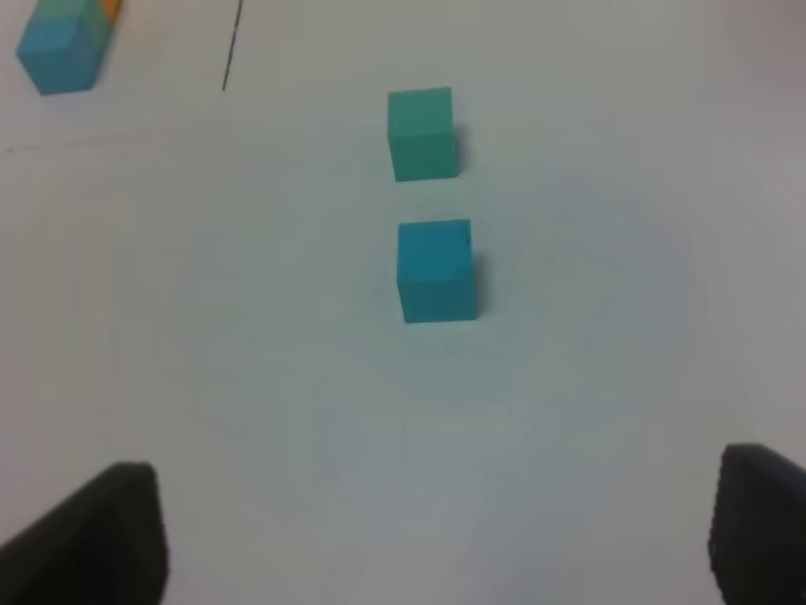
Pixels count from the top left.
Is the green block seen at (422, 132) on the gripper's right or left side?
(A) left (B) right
B
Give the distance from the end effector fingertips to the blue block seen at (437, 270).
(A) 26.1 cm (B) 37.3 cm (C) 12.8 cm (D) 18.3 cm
A
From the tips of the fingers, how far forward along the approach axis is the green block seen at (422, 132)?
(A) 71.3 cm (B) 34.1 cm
B
